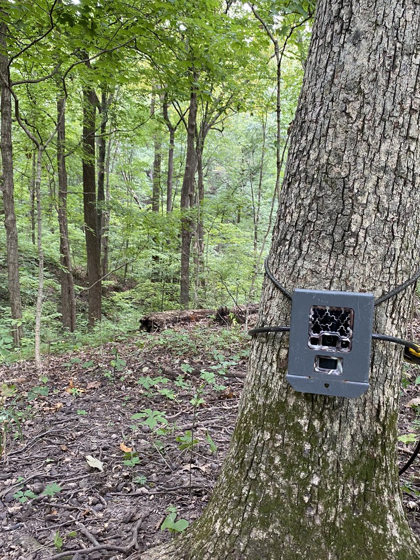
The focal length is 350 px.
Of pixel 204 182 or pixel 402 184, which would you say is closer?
pixel 402 184

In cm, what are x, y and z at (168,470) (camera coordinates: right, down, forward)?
(-27, 123, 223)

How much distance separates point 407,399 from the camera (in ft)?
9.91

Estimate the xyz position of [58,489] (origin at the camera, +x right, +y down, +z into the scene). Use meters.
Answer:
(-0.90, 1.25, 2.06)

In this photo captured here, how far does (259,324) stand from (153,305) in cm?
1002

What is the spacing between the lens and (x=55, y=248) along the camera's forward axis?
41.6 ft

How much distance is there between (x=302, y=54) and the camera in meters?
4.38

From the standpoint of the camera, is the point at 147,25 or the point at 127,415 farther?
the point at 147,25

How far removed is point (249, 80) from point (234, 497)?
9.02 m

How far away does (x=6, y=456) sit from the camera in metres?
2.54

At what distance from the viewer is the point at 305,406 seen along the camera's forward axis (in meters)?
1.27

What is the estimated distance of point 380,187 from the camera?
123 cm

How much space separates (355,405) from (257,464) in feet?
1.45

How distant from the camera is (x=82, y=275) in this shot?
49.9 feet

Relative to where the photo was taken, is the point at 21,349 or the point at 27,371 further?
the point at 21,349

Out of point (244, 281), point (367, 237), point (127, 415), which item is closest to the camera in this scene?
point (367, 237)

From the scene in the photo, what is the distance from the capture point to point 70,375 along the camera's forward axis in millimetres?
4357

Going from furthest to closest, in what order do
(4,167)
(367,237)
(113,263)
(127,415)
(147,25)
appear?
(113,263), (4,167), (147,25), (127,415), (367,237)

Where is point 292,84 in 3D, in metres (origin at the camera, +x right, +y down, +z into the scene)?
(2.03, -4.78, 8.76)

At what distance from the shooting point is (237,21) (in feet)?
17.3

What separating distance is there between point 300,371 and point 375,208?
24.8 inches

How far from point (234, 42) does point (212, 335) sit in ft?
13.8

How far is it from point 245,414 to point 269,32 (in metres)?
4.39
